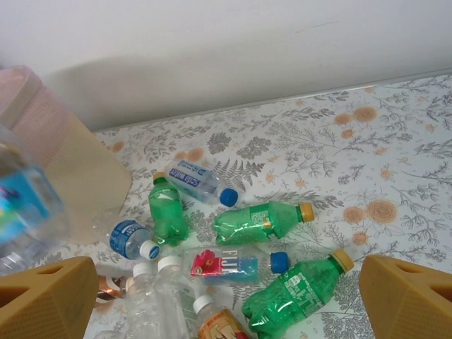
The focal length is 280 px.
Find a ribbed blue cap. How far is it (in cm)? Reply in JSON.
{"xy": [229, 195], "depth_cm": 49.6}
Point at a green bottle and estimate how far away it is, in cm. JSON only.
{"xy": [299, 292], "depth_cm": 34.9}
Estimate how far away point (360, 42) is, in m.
0.545
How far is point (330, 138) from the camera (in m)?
0.528
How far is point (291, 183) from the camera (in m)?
0.506
